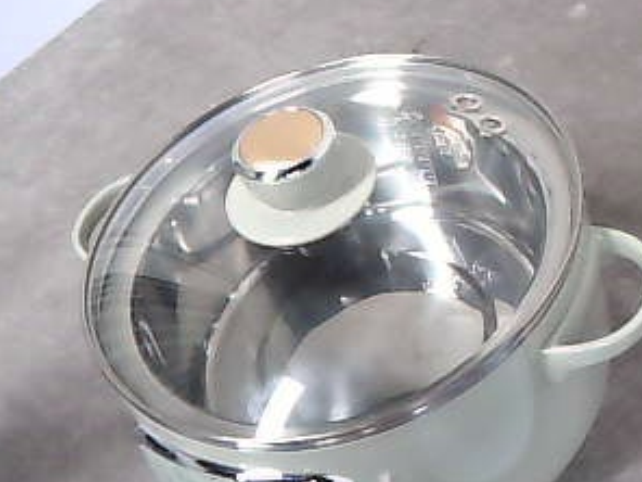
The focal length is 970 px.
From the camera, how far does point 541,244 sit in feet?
1.442

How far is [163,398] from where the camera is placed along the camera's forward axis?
0.429 m

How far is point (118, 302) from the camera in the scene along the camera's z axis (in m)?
0.472

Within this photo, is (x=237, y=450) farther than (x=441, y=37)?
No

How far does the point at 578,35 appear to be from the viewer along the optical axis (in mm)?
711

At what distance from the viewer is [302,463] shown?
38.8 cm

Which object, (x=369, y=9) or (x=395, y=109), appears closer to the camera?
(x=395, y=109)

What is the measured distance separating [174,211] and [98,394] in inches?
7.35

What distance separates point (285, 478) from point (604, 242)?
0.172 meters

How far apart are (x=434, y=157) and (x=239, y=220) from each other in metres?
0.123

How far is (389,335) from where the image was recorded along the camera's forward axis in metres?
0.553

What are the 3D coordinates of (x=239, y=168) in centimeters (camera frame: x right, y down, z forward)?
(-3.5, -3.1, 42.9)

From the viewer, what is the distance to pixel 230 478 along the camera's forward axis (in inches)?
15.82

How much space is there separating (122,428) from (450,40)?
379 millimetres

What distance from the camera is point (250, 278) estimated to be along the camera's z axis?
0.526m

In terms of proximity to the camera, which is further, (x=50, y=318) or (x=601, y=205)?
(x=50, y=318)

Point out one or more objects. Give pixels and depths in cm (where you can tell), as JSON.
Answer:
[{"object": "lid", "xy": [341, 242]}, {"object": "steamer", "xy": [512, 437], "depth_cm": 42.3}]

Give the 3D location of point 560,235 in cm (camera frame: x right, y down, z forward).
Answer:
(10.4, -0.3, 42.1)
